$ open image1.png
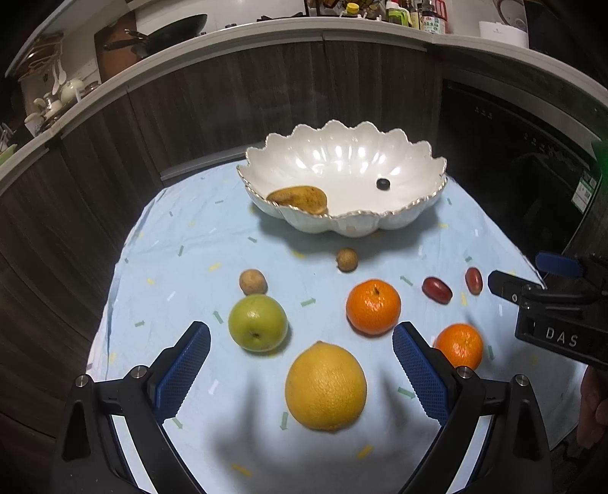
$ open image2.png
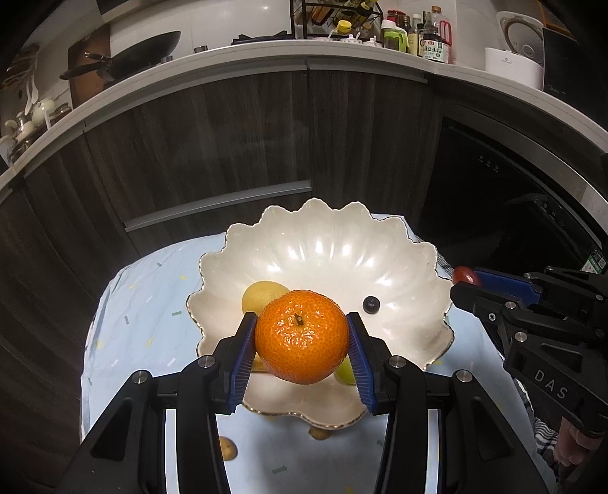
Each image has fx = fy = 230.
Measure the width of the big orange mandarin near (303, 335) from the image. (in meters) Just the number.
0.04
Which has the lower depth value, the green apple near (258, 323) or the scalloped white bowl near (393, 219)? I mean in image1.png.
green apple
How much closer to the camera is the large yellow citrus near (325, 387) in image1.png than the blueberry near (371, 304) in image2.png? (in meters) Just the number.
0.14
